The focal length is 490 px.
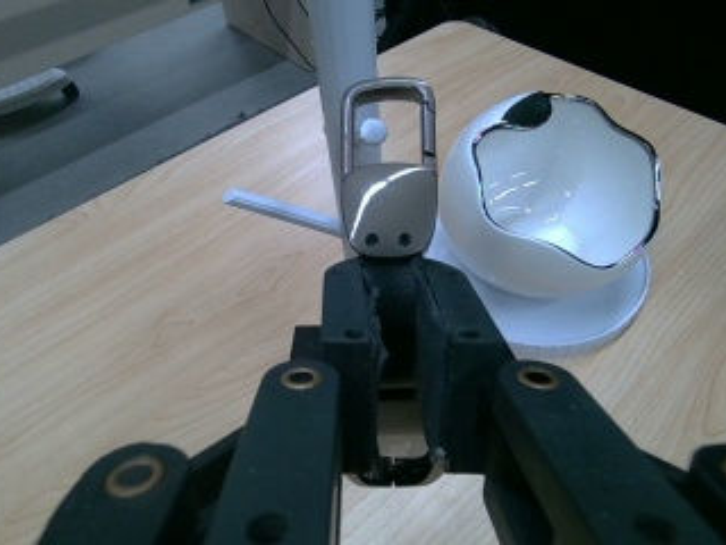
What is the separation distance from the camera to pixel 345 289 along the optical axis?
9.9cm

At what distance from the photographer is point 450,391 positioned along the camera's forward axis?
81 millimetres

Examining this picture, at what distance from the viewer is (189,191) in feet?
1.427

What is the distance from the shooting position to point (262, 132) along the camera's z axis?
0.488 m

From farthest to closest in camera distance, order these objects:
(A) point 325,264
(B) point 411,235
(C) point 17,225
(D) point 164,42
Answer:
(D) point 164,42
(C) point 17,225
(A) point 325,264
(B) point 411,235

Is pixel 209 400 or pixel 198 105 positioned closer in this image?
pixel 209 400

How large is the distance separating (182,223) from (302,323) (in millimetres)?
151

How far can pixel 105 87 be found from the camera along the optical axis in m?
1.623

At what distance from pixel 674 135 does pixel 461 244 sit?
28.8cm

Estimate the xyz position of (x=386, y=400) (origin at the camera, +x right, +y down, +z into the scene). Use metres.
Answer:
(0.005, 0.028, 0.106)

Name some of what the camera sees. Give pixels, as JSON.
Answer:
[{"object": "small silver metal keyring clip", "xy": [386, 187]}]

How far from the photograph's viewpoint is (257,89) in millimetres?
1578

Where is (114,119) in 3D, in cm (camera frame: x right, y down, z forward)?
(-78.6, -48.5, 150.7)

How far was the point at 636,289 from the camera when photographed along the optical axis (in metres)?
0.335

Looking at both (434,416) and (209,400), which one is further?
(209,400)

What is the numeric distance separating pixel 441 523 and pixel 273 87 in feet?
5.070

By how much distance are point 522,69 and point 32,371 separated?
540 mm

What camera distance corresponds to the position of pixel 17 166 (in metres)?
1.378
